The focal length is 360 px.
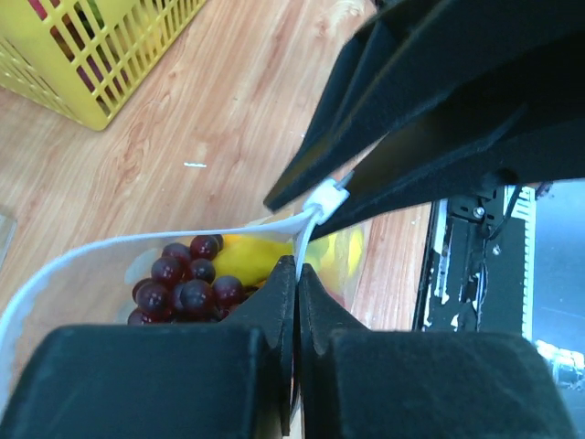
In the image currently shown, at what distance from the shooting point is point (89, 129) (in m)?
0.427

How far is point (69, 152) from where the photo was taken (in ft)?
1.360

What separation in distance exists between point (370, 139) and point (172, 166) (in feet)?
1.185

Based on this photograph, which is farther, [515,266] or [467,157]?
[515,266]

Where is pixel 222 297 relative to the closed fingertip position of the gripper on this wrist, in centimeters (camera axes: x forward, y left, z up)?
(4.9, 4.1, -2.3)

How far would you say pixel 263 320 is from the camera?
0.085 meters

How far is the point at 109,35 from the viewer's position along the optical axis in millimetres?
346

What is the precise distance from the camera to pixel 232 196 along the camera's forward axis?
1.388 feet

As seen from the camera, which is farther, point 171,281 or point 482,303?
point 482,303

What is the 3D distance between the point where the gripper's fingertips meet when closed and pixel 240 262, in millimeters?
78

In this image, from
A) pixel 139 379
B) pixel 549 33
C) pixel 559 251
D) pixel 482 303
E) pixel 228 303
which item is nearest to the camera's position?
pixel 139 379

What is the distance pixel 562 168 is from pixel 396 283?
1.099ft

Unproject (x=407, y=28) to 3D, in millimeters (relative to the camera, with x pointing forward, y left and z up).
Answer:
(118, -36, 65)

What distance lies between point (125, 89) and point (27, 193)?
16.0 cm

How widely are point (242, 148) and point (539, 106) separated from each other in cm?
38.4

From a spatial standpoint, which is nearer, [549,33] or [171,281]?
[549,33]

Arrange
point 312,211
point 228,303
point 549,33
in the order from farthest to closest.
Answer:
1. point 228,303
2. point 312,211
3. point 549,33

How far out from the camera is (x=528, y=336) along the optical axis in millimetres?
411

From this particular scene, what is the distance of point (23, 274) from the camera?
1.200 ft

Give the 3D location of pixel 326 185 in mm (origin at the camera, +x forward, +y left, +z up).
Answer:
(126, -10, 13)

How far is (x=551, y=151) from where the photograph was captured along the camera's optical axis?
0.090 m

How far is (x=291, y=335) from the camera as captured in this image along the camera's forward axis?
8.5cm

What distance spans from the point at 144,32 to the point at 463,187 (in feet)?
1.375

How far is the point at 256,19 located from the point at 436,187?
1.651ft

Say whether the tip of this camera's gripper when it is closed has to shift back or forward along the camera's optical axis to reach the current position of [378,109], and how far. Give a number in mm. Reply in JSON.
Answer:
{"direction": "back", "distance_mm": 47}

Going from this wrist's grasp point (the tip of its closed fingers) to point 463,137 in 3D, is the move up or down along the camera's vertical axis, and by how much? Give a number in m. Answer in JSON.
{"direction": "up", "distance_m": 0.043}

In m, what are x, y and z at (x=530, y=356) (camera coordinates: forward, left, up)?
(0.033, -0.022, -0.013)
